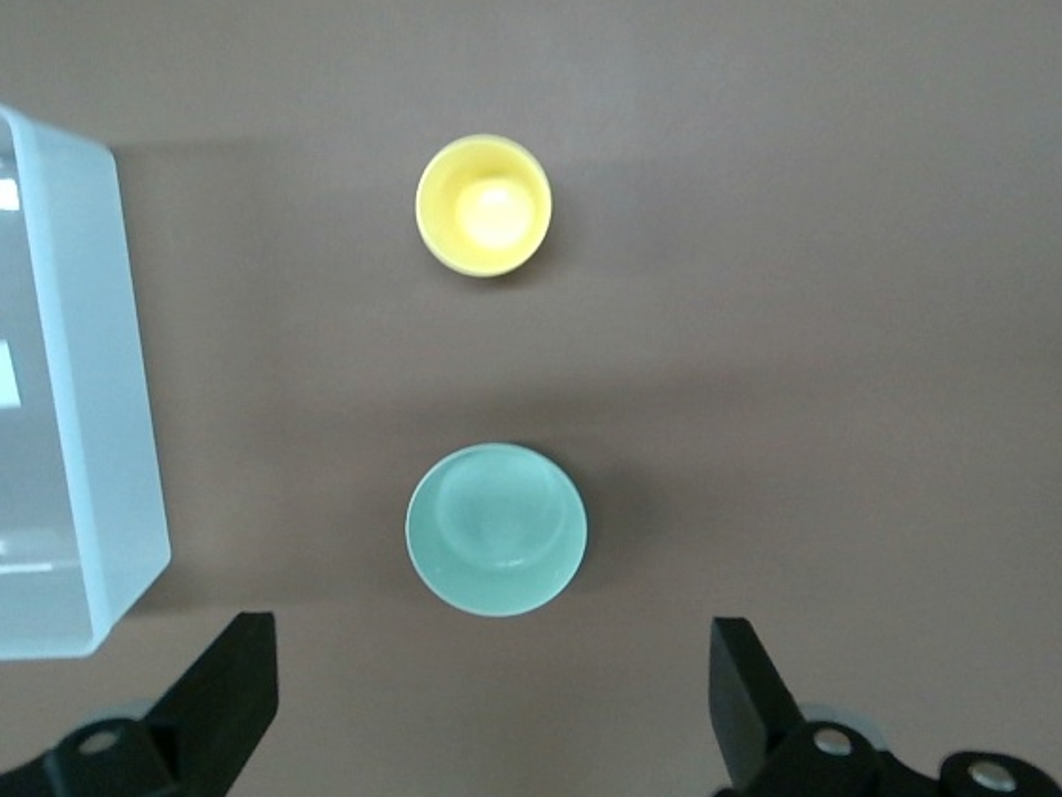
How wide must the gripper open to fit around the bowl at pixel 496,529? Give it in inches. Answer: About 4.9 inches, judging by the image.
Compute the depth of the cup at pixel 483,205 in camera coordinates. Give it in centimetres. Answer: It's 48.9 centimetres away.
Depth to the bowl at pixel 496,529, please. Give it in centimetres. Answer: Looks like 53.3 centimetres.
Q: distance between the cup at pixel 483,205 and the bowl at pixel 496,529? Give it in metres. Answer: 0.231 metres or so.
